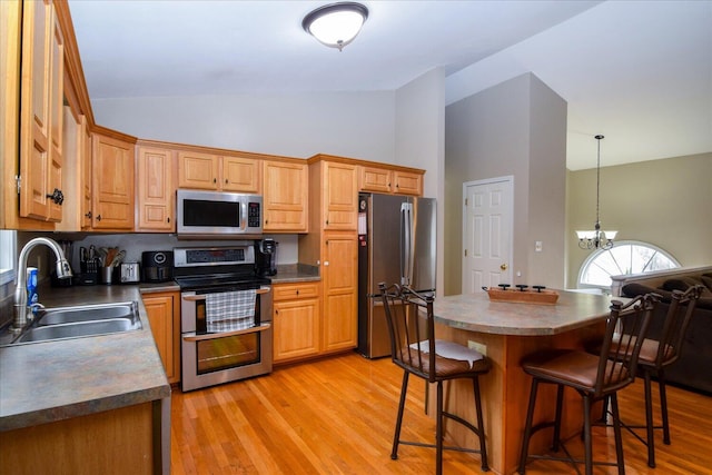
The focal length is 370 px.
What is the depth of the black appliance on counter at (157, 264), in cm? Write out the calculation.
Endpoints: (157, 250), (157, 283)
Real span ≈ 28.3 cm
Span in pixels = 283 − 250 = 33 px
Depth = focal length × real span ÷ span in pixels = 370 × 28.3 ÷ 33 = 317.3 cm
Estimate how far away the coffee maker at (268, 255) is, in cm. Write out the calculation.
Endpoints: (267, 238), (265, 276)
Real span ≈ 39.6 cm
Span in pixels = √((267 − 265)² + (276 − 238)²) = 38 px
Depth = focal length × real span ÷ span in pixels = 370 × 39.6 ÷ 38 = 385.6 cm
